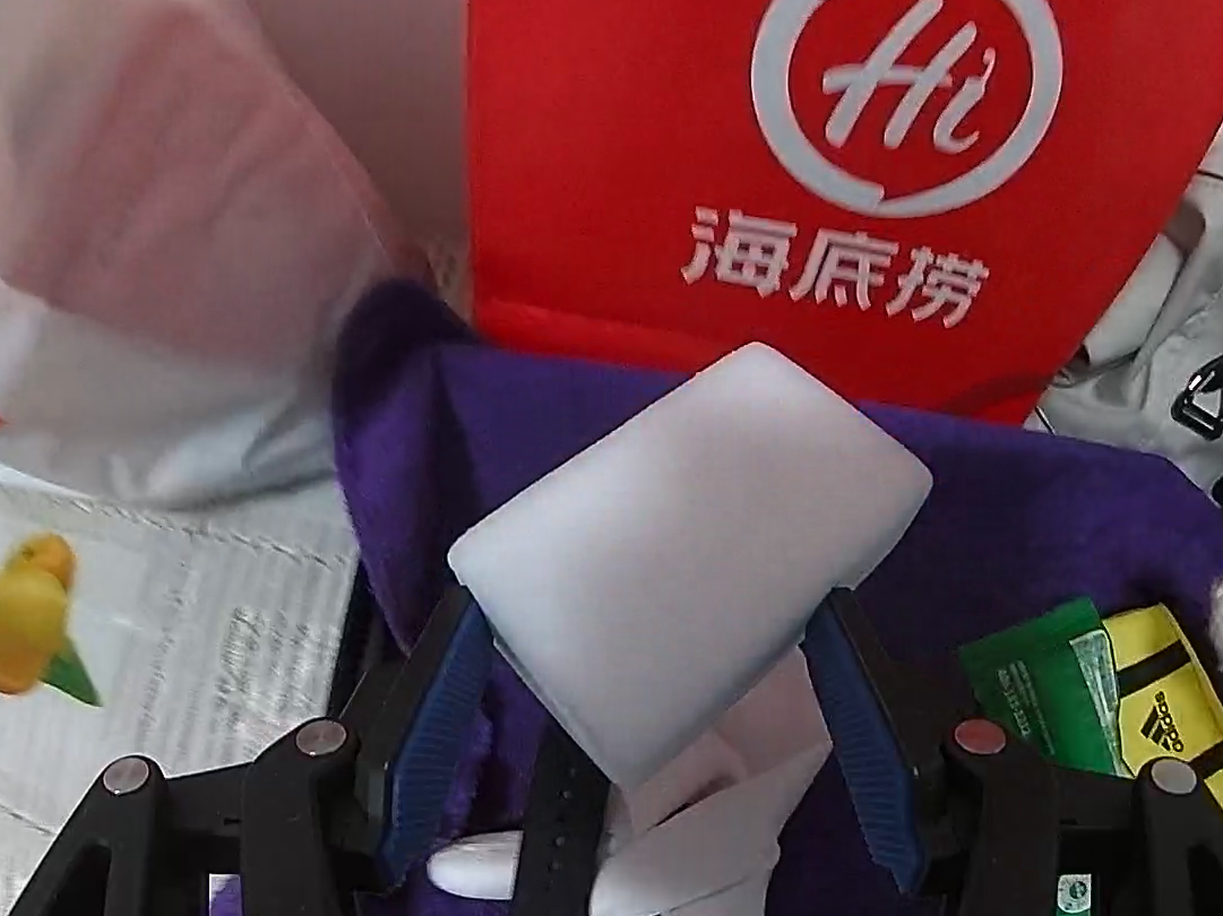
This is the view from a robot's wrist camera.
[request] For my lab report, what is the width of the white foam sponge block at pixel (649, 576), in inches? No need to be exact.
[reply] The width of the white foam sponge block at pixel (649, 576) is 2 in.
[request] Please give distance of the white Miniso plastic bag at pixel (91, 239) from the white foam sponge block at pixel (649, 576). Report lengths in inches. No need to be exact.
[reply] The Euclidean distance from the white Miniso plastic bag at pixel (91, 239) to the white foam sponge block at pixel (649, 576) measures 5 in.
[request] Tell me the distance from the viewpoint to the white Miniso plastic bag at pixel (91, 239). Report lengths in inches. No need to be exact.
[reply] From the lens, the white Miniso plastic bag at pixel (91, 239) is about 4 in away.
